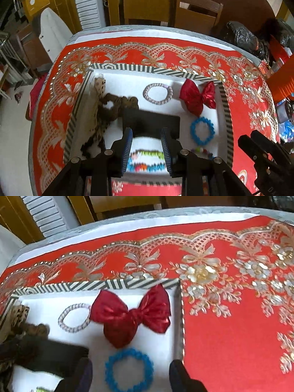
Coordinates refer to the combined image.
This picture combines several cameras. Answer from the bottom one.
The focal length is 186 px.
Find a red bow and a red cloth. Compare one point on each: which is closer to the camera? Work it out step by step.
Red bow: pixel (131, 314), depth ≈ 24.4 cm
Red cloth: pixel (257, 335), depth ≈ 20.4 cm
Compare the depths: 20.4 < 24.4
Closer to the camera: red cloth
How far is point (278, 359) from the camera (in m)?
0.178
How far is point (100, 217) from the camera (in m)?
0.857
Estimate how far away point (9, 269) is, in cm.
47.9
